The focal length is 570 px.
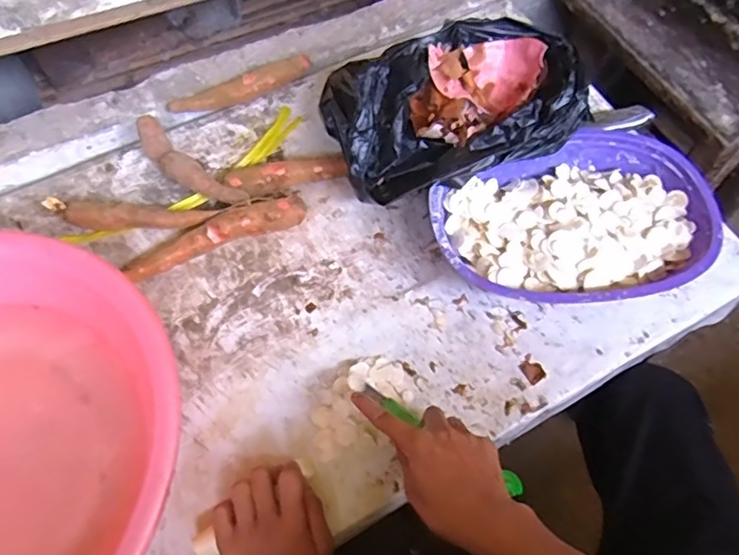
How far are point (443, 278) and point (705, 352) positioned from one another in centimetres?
87.3

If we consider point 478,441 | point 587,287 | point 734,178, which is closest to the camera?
point 478,441

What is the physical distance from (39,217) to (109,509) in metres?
0.368

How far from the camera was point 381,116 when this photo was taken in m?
0.626

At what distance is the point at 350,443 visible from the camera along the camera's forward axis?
1.819 ft

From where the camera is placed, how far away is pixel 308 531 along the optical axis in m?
0.498

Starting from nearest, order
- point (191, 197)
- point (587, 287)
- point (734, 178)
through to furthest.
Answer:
point (587, 287), point (191, 197), point (734, 178)

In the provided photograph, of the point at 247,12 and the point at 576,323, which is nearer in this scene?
the point at 576,323

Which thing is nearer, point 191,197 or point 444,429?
point 444,429

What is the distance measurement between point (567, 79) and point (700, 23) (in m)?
0.374

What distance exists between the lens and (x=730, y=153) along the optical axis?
76.9 centimetres

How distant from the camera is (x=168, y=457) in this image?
449 mm

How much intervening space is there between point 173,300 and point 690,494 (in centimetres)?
56.5

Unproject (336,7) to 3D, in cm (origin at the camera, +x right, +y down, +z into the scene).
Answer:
(-10.2, -83.1, 175.7)

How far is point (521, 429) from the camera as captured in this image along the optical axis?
586 millimetres

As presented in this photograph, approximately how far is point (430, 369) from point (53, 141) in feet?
1.857

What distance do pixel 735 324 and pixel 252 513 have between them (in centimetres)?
119.2

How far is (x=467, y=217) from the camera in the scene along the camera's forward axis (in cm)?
64.0

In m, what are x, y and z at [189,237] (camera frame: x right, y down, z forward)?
(-0.205, -0.046, 0.650)

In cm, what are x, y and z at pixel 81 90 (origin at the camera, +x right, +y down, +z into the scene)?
(-79.0, -51.5, 156.7)

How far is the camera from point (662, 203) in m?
0.639

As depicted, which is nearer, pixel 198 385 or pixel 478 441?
pixel 478 441

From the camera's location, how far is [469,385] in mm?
595
